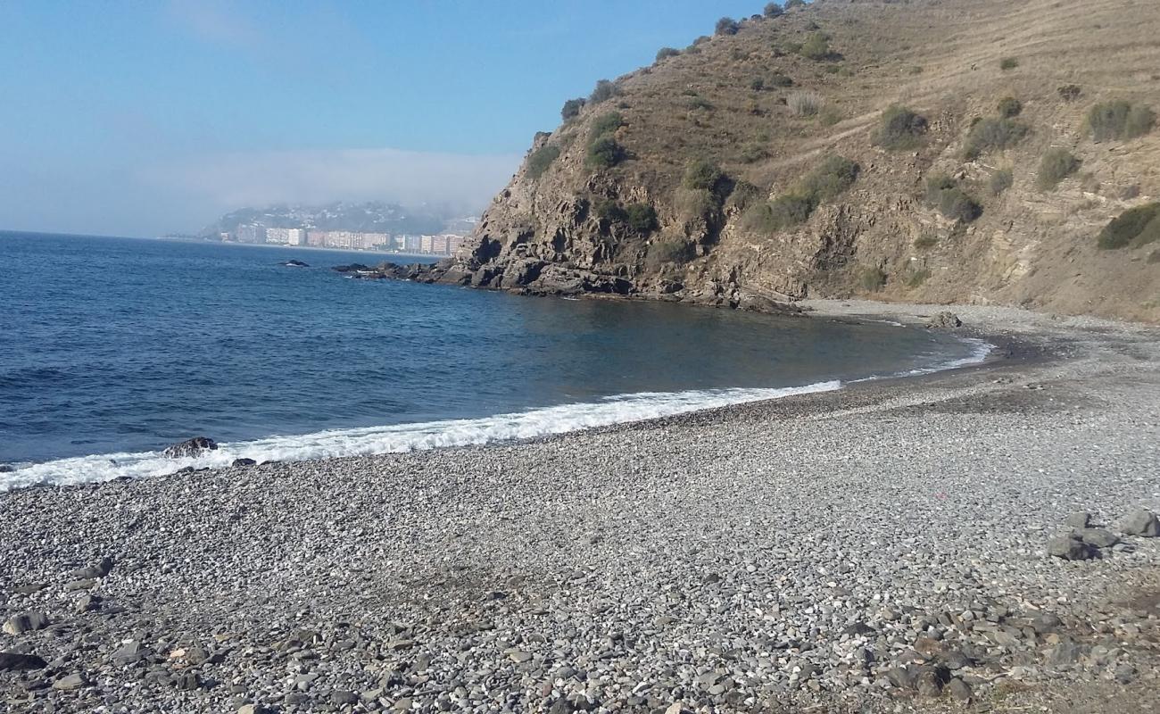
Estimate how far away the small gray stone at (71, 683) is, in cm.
716.4
